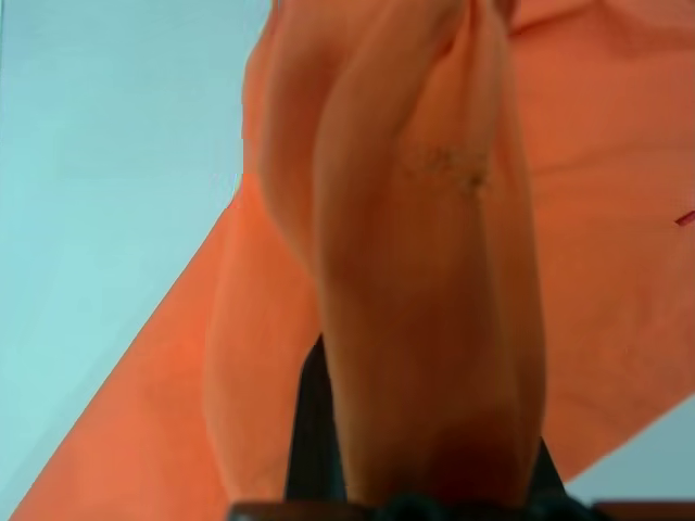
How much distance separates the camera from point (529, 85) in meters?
0.149

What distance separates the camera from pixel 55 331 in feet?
0.686

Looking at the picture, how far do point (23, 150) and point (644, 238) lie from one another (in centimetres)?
29.5

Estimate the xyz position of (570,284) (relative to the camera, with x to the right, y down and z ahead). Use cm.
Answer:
(7.6, 0.7, 14.2)

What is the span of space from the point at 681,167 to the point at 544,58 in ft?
0.197

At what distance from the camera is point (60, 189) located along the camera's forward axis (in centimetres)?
22.6

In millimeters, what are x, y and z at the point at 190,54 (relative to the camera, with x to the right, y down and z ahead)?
(-82, -113, 227)

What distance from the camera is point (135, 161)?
223 millimetres

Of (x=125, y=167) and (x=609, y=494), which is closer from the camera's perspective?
(x=609, y=494)

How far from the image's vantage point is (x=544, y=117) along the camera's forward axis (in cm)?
14.8

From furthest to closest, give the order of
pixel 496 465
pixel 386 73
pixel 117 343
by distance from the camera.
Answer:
pixel 117 343 > pixel 386 73 > pixel 496 465

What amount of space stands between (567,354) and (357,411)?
0.308ft

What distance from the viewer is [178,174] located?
218 millimetres

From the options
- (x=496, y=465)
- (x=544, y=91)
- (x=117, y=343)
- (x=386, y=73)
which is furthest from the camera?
(x=117, y=343)

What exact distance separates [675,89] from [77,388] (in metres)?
0.272

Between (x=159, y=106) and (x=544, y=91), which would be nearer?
(x=544, y=91)

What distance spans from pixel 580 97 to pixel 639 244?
0.183 feet

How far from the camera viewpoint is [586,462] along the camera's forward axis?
13.6cm

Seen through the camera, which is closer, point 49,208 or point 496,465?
point 496,465

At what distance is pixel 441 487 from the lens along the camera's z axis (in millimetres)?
71

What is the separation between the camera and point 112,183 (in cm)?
22.3

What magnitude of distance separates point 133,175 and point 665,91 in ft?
0.775

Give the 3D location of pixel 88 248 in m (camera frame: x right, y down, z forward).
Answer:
(-0.131, -0.009, 0.219)
